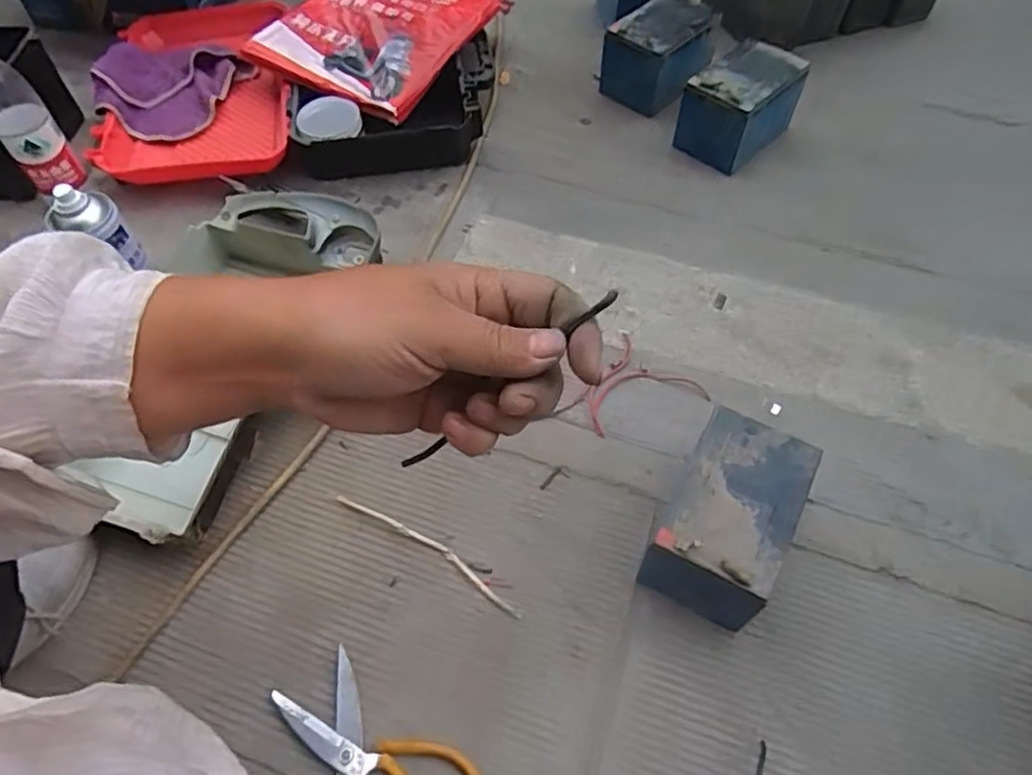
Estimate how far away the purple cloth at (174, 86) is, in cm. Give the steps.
Edges: (90, 67), (259, 71)
Actual size ≈ 24.1 cm
Apparent size = √((259 - 90)² + (71 - 67)²) = 169 px
Focal length ≈ 670 px
Distance = focal length · actual size / apparent size = 670 · 24.1 / 169 = 95.5 cm
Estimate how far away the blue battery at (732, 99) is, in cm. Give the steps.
Edges: (767, 44), (707, 165)
Actual size ≈ 18.8 cm
Apparent size = √((767 - 707)² + (165 - 44)²) = 135 px
Distance = focal length · actual size / apparent size = 670 · 18.8 / 135 = 93.3 cm
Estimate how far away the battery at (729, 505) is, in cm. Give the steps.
Edges: (769, 426), (689, 609)
Actual size ≈ 17.6 cm
Apparent size = √((769 - 689)² + (609 - 426)²) = 200 px
Distance = focal length · actual size / apparent size = 670 · 17.6 / 200 = 59.0 cm
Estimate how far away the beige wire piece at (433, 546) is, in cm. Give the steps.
Edges: (336, 495), (520, 617)
Actual size ≈ 20.7 cm
Apparent size = √((520 - 336)² + (617 - 495)²) = 221 px
Distance = focal length · actual size / apparent size = 670 · 20.7 / 221 = 62.8 cm
